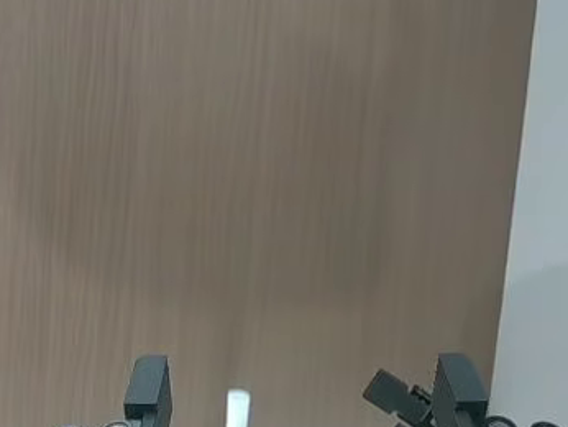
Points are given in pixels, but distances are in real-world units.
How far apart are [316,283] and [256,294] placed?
7.2cm

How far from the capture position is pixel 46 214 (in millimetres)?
402

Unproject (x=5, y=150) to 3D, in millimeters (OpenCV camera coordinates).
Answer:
(-164, -37, 380)

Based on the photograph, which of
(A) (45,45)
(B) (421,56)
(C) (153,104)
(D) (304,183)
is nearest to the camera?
(A) (45,45)

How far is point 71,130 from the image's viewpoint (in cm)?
40.8

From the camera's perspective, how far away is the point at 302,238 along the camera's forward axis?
22.30 inches

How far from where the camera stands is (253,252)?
20.77 inches

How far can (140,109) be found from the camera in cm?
44.0

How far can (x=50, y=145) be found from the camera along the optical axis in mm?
399

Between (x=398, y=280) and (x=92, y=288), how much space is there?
1.155 feet

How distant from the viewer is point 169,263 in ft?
1.547

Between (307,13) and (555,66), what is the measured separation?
0.390m

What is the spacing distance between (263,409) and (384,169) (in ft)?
0.840

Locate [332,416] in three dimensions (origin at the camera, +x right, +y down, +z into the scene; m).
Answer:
(0.048, 0.201, 0.632)

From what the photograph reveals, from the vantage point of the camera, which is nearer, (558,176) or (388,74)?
(388,74)

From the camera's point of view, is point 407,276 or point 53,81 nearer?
point 53,81

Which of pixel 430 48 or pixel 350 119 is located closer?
pixel 350 119

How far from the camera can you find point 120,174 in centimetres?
43.6

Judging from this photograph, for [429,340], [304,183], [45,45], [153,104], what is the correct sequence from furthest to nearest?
1. [429,340]
2. [304,183]
3. [153,104]
4. [45,45]

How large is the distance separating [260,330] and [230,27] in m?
0.246

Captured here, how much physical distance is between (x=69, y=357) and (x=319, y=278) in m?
0.243

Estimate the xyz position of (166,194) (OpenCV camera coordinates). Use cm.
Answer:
(-8.4, -1.3, 46.3)

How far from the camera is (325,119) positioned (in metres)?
0.569
